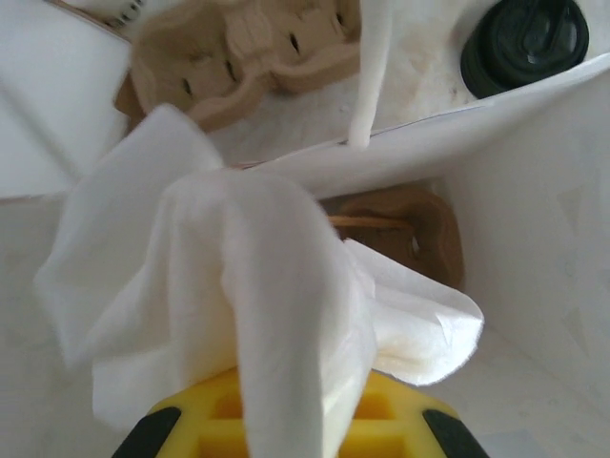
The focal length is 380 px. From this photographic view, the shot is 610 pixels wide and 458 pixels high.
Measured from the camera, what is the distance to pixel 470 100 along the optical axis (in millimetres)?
344

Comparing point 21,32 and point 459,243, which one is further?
point 21,32

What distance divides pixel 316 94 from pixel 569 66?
0.686 ft

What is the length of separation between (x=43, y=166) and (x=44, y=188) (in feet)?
0.071

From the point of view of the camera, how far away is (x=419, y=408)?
64 millimetres

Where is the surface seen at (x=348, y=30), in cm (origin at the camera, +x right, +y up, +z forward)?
(4.4, 17.7, 32.6)

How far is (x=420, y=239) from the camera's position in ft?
1.098

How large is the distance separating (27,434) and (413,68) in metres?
0.378

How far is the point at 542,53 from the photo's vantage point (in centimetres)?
29.1

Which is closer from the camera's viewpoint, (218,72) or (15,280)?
(15,280)

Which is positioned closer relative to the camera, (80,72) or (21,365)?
(21,365)

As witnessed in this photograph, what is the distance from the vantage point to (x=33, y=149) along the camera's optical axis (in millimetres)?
367

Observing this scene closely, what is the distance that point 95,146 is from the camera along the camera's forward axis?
1.176 ft

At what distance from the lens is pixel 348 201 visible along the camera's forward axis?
318 millimetres

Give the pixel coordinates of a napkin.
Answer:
(239, 287)

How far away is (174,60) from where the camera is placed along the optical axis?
0.345m

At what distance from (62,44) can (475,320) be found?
0.427 m

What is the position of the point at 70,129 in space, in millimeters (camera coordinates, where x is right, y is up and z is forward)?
(-222, 100, 360)
